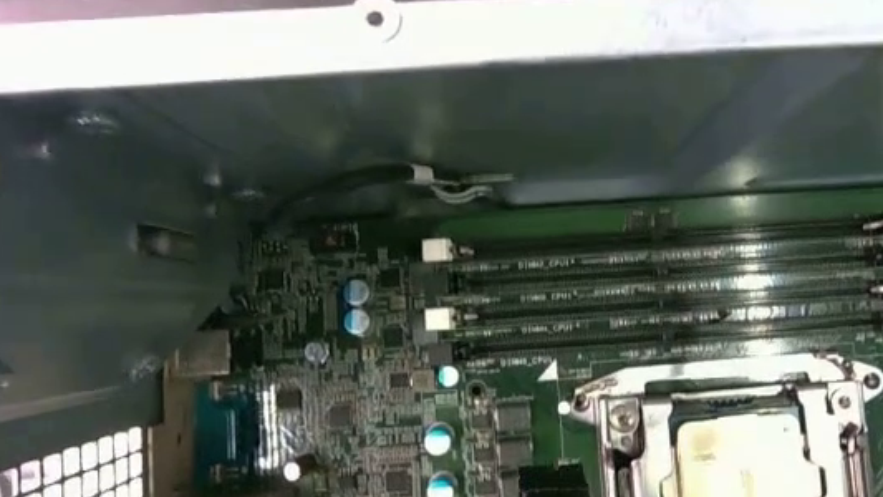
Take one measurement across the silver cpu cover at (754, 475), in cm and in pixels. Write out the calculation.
Real size: about 8.2 cm
Edges: (603, 488), (869, 466)
Size in pixels = sqrt((869 - 603)^2 + (488 - 466)^2) = 267 px
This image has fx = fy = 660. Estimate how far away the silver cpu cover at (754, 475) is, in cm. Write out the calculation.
Distance = focal length * real size / size in pixels = 660 * 8.2 / 267 = 20.3 cm
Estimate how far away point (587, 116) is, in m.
0.132
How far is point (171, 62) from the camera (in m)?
0.064
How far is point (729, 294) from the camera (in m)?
0.211
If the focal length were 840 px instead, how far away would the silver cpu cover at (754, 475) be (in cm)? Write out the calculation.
Distance = focal length * real size / size in pixels = 840 * 8.2 / 267 = 25.8 cm
